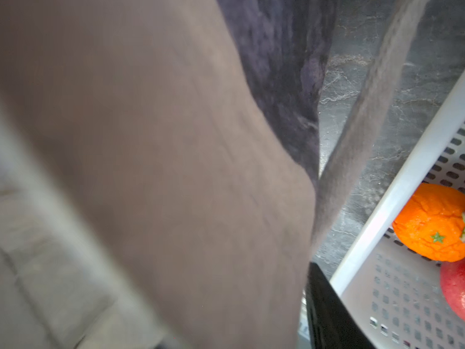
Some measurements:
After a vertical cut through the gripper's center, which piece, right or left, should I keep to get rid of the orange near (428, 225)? left
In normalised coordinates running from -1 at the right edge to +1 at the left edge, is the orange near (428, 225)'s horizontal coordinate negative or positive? negative
